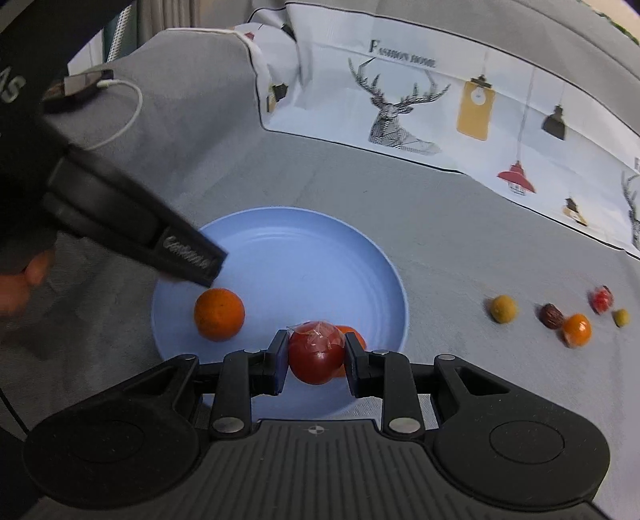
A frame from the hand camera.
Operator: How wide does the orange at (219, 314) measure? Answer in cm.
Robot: around 3.8 cm
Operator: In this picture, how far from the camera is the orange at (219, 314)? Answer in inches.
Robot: around 7.9 in
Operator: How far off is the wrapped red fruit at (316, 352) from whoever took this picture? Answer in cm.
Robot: around 12.0 cm
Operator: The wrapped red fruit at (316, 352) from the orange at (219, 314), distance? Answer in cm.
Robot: around 10.6 cm
